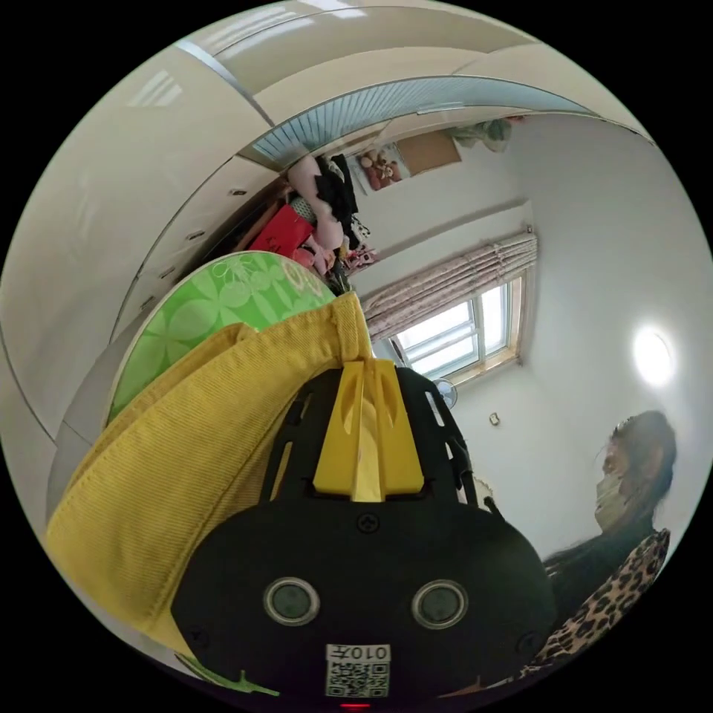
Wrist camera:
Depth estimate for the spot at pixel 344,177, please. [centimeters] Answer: About 69.1 centimeters
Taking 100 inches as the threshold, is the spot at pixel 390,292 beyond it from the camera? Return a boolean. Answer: False
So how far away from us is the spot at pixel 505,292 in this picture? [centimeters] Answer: About 261.4 centimeters
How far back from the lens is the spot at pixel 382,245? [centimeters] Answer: About 190.3 centimeters
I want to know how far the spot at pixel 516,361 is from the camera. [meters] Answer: About 3.325 meters
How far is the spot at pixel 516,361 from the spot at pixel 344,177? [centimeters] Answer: About 412.9 centimeters
